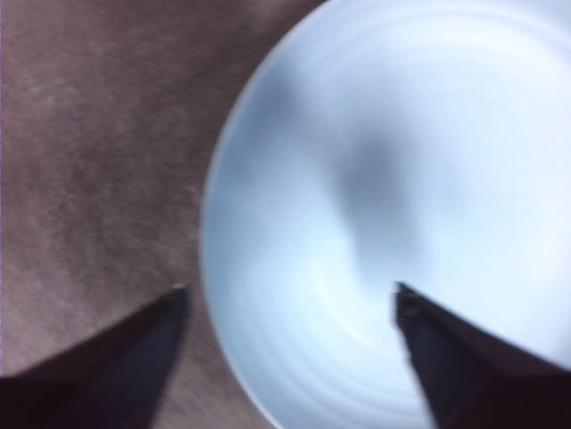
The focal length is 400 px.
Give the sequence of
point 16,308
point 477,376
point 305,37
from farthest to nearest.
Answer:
point 16,308 > point 305,37 > point 477,376

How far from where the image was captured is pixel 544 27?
0.165m

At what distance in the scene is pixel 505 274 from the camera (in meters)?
0.186

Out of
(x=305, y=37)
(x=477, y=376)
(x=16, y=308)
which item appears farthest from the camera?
(x=16, y=308)

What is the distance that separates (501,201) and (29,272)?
0.206m

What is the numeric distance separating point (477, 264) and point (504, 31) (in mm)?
99

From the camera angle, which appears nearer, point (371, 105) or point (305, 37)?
point (305, 37)

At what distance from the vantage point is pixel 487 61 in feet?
0.564

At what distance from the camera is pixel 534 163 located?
18.2 cm

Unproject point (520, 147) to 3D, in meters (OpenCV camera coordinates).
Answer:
(0.101, -0.030, 0.180)

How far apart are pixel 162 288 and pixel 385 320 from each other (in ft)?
0.327

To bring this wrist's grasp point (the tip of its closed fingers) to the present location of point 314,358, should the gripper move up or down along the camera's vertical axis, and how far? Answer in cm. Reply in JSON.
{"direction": "down", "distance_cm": 3.5}

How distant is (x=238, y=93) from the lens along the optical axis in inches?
6.78

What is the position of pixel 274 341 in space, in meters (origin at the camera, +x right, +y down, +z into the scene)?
(-0.007, 0.053, 0.168)

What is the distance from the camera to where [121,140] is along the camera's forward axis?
170mm

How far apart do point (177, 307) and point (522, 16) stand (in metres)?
0.171

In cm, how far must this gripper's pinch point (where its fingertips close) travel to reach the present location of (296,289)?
4.5

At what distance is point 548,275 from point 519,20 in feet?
0.367

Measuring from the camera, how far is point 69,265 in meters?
0.171

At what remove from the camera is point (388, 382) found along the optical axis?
18.2cm

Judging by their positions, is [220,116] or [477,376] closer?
[477,376]

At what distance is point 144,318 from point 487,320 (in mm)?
152

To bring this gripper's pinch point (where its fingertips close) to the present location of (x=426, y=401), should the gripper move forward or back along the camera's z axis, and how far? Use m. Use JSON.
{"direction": "back", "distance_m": 0.019}

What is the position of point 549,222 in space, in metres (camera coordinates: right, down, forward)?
(0.116, 0.004, 0.185)

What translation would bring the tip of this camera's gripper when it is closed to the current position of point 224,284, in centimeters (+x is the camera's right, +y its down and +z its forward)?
(-2.7, 0.1, 2.9)

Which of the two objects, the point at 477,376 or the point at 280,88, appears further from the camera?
the point at 280,88

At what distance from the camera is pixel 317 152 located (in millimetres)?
173
